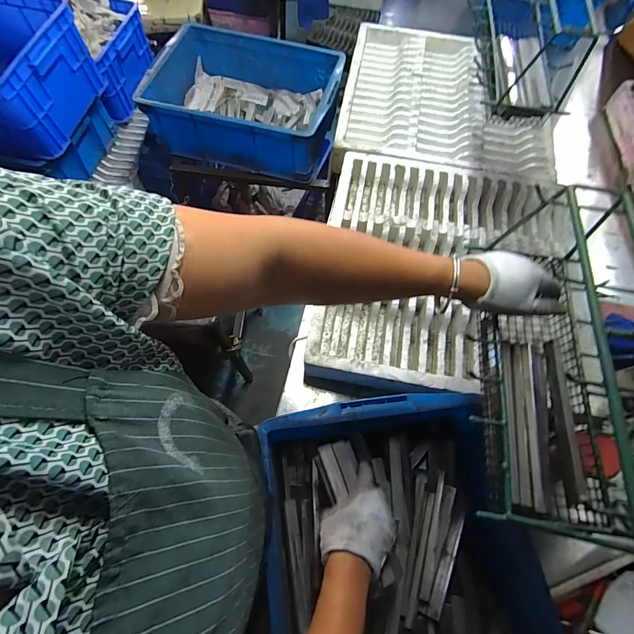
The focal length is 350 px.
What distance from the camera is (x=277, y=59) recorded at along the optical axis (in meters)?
1.031

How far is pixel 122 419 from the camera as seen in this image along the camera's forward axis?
212 mm

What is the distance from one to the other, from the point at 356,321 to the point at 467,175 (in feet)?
1.491

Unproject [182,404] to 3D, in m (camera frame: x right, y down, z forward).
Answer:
(-0.100, 0.065, 0.259)

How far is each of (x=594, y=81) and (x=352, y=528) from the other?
1510 mm

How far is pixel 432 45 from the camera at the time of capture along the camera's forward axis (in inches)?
41.65

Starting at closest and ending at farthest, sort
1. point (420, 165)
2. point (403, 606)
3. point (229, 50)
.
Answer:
point (403, 606) → point (420, 165) → point (229, 50)

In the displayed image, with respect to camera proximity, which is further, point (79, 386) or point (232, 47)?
point (232, 47)

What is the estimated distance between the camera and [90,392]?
201mm

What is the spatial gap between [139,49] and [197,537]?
1515mm

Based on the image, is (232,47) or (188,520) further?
(232,47)

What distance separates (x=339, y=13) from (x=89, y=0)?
56.26 inches

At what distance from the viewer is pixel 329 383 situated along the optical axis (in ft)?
2.264

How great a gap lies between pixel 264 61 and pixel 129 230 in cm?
109.0

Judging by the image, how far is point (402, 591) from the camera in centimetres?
50.0

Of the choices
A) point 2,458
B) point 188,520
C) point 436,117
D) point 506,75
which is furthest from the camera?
point 436,117

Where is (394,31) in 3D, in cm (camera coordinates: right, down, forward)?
(23.6, -86.4, 106.1)

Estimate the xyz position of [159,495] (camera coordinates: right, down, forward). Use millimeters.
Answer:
(-95, 108, 209)

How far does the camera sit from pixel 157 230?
0.748 feet

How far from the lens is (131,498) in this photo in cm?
19.4

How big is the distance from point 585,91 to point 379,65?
69.5cm

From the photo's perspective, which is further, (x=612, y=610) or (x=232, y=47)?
(x=232, y=47)

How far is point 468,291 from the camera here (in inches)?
14.69
